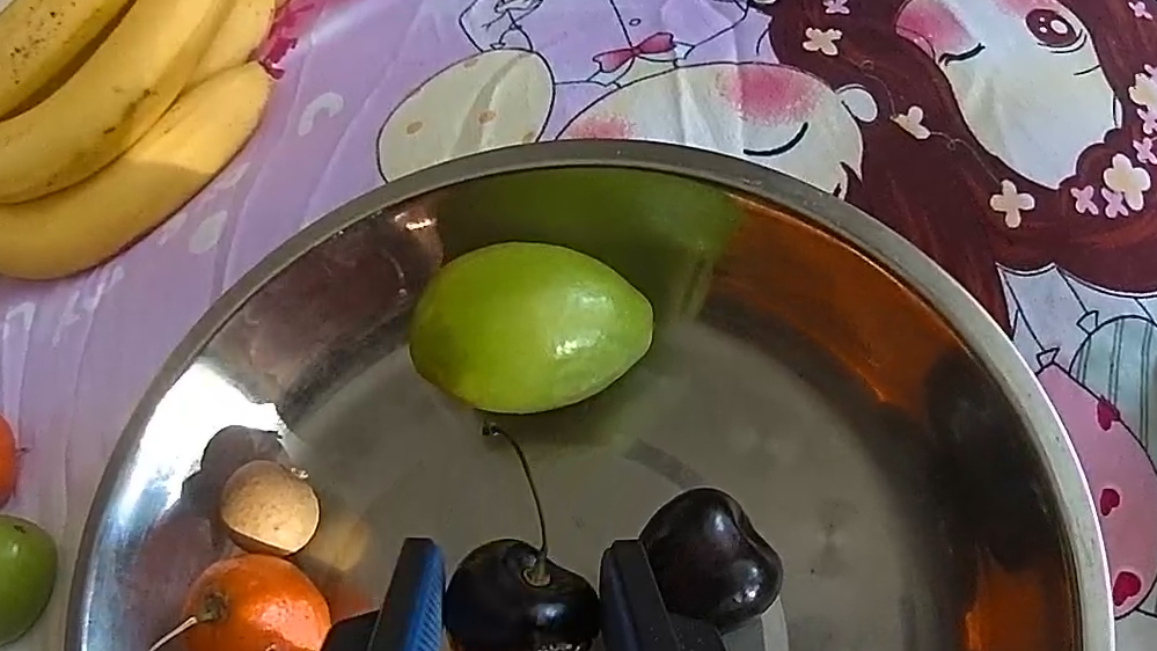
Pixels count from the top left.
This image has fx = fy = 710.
Question: To guard the green fruit at (522, 326) against a sideways collision with the dark cherry at (716, 567), on which side of the green fruit at (522, 326) should a bumper go, right or left?
1. left 2. right
Answer: 2

Question: For someone opposite the camera, to bring the dark cherry at (716, 567) closer to the green fruit at (522, 326), should I say move it to your right or left?
1. right 2. left
Answer: 1

Question: To blur out the part of the steel bowl at (819, 373) for privacy, which half of the image can stay sharp, right or left?
1. right 2. left
Answer: 2

